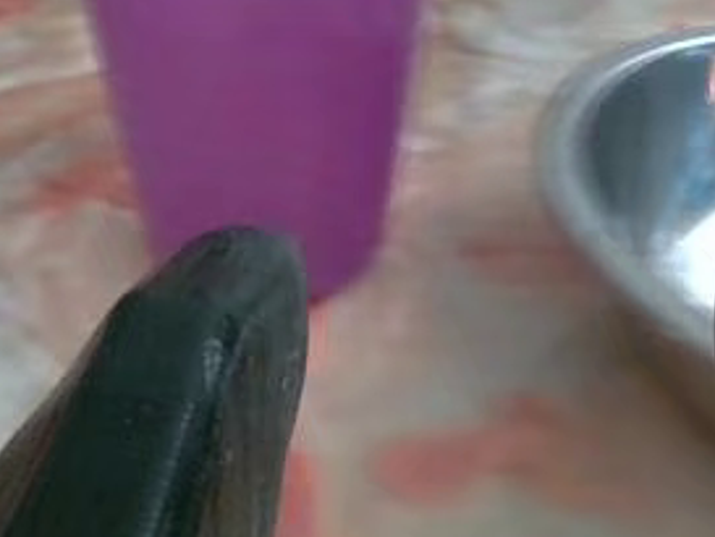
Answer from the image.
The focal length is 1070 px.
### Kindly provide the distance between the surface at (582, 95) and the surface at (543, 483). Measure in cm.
The distance is about 8.9 centimeters.

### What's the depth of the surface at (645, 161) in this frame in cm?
It's about 24.4 centimeters away.

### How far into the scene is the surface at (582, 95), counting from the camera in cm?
23.7 centimeters.

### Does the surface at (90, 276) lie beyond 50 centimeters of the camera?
No.

